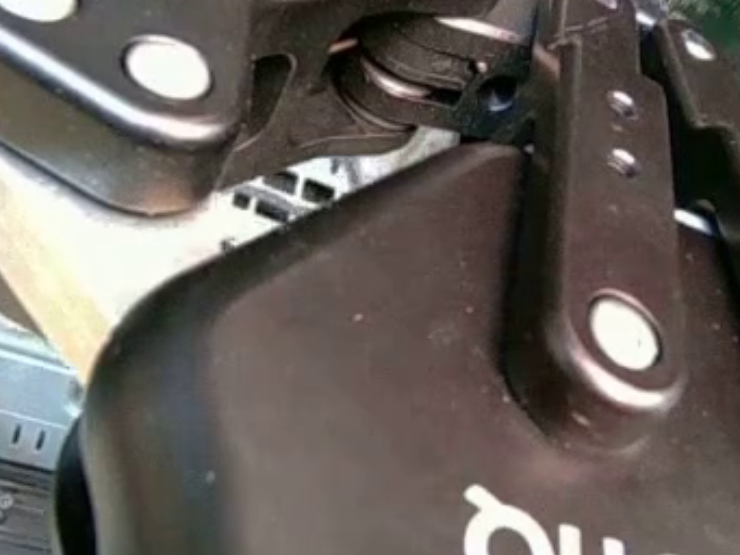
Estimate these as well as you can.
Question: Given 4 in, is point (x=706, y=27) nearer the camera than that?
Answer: no

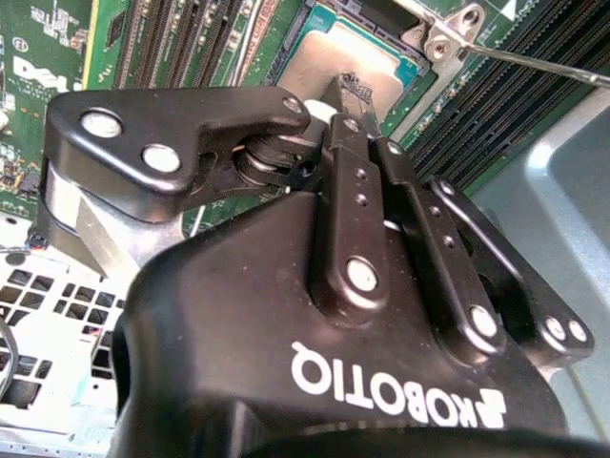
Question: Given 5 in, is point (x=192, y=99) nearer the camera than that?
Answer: yes

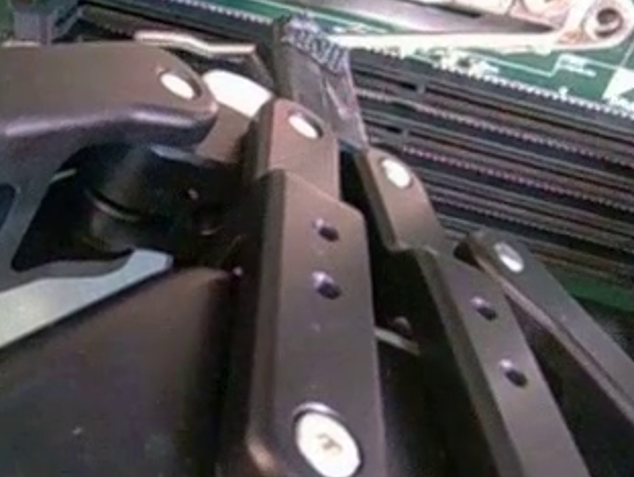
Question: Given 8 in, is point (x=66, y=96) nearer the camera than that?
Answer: yes

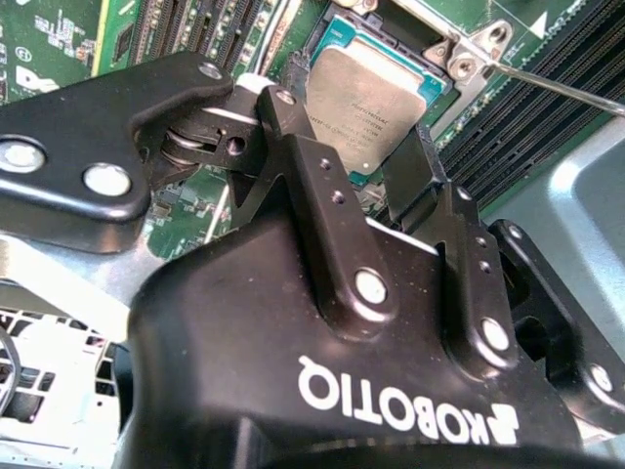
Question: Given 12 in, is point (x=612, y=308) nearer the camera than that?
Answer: yes

